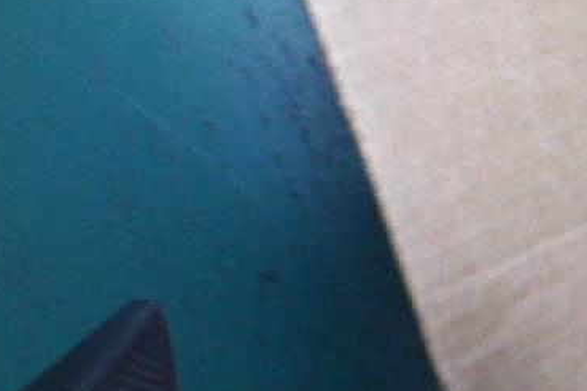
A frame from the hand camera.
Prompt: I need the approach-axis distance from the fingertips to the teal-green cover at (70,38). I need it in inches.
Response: 5.9 inches from the fingertips.

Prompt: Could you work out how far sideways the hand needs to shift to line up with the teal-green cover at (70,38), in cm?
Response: It's 10.0 centimeters left.

